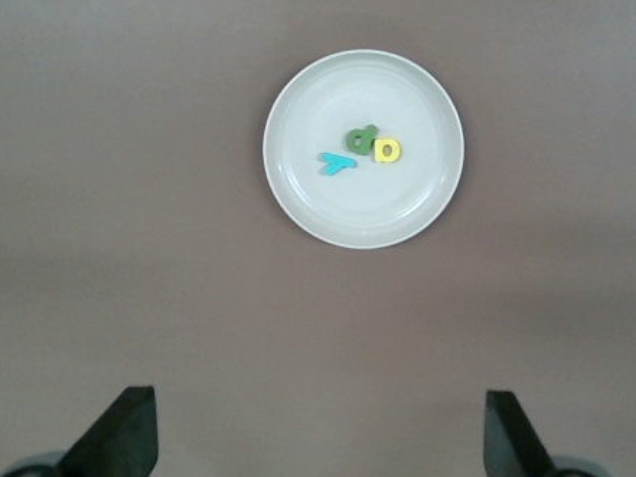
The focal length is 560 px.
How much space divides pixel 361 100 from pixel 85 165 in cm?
29.6

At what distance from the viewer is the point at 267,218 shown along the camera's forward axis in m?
0.60

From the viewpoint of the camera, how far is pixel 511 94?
1.773 ft

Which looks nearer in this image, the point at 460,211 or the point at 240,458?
the point at 460,211

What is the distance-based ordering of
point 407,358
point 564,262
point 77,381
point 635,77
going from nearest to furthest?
point 635,77
point 564,262
point 407,358
point 77,381

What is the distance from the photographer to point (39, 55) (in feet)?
1.87

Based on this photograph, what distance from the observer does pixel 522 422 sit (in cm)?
12.9

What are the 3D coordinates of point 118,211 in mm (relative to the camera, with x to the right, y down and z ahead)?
(-211, -30, 611)

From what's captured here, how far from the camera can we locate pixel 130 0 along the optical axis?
1.795ft

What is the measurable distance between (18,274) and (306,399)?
34.9 cm

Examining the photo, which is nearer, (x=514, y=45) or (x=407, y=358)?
(x=514, y=45)

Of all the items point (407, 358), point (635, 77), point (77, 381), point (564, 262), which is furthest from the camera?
point (77, 381)

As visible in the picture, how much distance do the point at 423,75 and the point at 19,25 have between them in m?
0.40

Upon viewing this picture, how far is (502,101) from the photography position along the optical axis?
54.3cm

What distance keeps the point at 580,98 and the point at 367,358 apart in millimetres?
359

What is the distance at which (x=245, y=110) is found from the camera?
0.57 m

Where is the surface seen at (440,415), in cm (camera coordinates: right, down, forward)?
(14.2, 20.4, 64.7)

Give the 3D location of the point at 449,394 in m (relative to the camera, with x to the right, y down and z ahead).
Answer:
(0.150, 0.177, 0.638)

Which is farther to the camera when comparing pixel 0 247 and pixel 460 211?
pixel 0 247

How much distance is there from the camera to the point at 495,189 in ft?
1.86

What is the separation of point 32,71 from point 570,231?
0.58 metres

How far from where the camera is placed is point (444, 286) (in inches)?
23.73

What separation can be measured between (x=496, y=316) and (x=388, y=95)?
0.879ft
